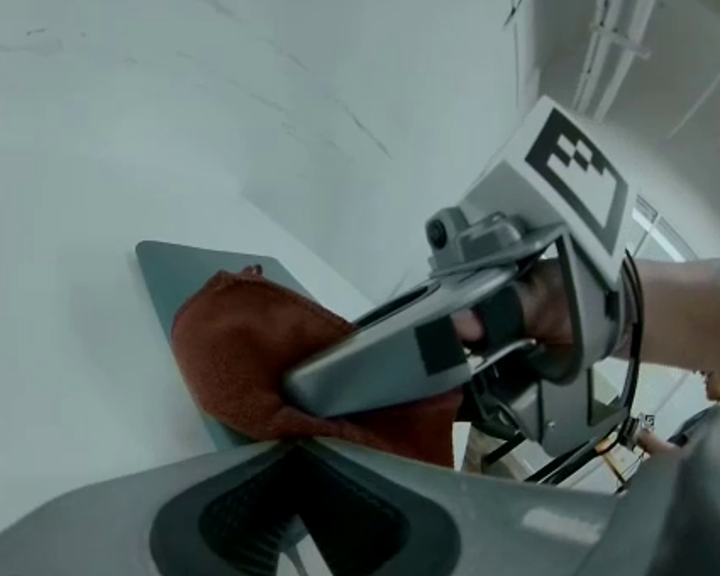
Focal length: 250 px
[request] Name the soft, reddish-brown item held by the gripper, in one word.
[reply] Cloth
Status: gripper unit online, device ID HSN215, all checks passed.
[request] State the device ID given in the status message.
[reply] HSN215
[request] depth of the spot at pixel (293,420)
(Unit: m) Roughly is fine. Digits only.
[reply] 0.09
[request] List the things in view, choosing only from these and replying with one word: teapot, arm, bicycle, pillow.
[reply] Arm
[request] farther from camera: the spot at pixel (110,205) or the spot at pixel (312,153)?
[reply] spot at pixel (312,153)
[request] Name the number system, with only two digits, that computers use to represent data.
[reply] The binary system
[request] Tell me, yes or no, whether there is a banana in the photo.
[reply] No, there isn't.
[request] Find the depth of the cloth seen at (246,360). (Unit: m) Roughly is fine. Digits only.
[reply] 0.10
